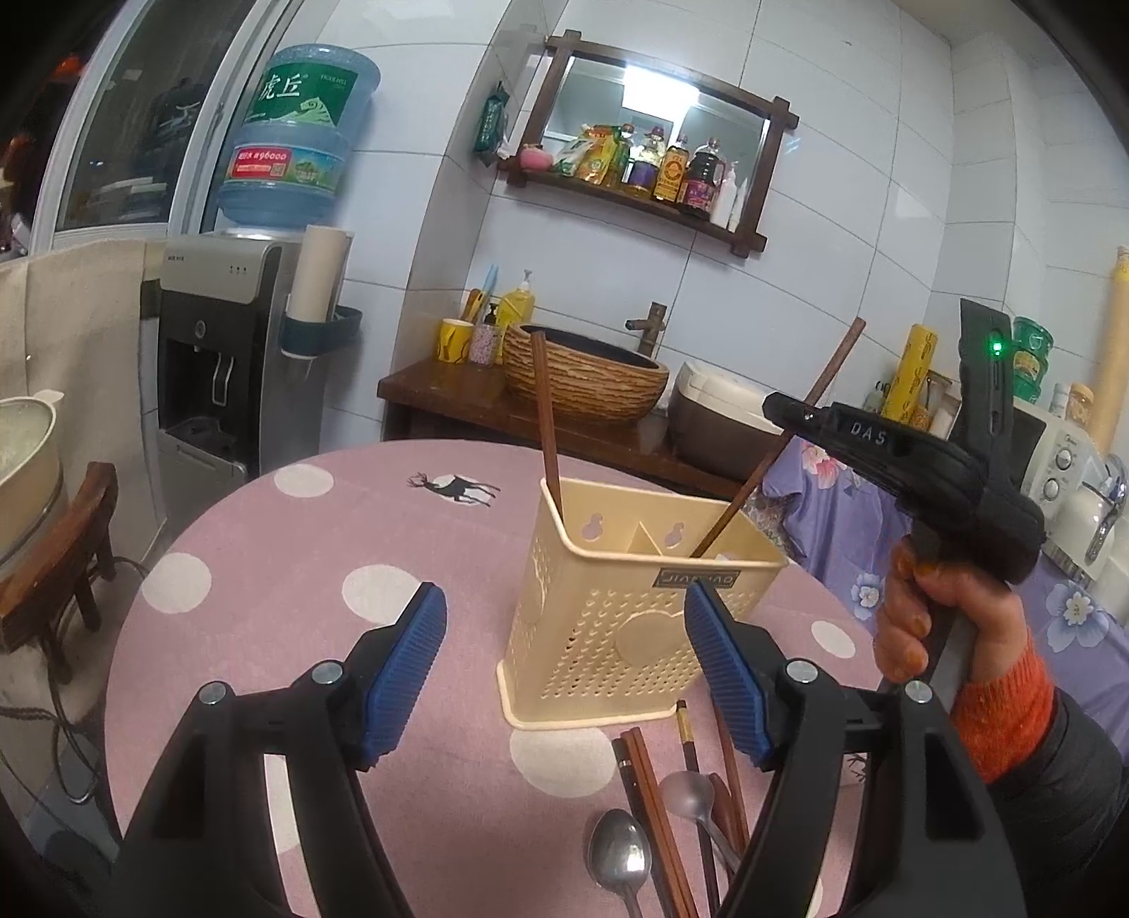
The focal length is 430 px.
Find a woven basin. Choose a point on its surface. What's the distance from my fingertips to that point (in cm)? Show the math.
Where the fingertips would meet: pixel (564, 586), depth: about 13.1 cm
Woven basin: pixel (605, 383), depth: about 81.8 cm
Forward = object depth - fingertip depth = 81.8 - 13.1 = 68.7 cm
Right of the fingertips: about 7.7 cm
Down from the fingertips: about -20.7 cm
Distance = sqrt(forward^2 + right^2 + down^2) = sqrt(68.7^2 + 7.7^2 + (-20.7)^2) = 72.2 cm
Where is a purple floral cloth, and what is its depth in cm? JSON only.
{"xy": [844, 524], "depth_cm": 80.8}
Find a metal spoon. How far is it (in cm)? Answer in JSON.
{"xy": [613, 839], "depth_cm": 17.0}
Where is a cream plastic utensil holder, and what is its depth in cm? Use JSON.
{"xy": [598, 652], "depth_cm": 22.1}
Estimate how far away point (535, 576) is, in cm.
22.9
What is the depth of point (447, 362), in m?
1.049
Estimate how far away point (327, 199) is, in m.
0.626
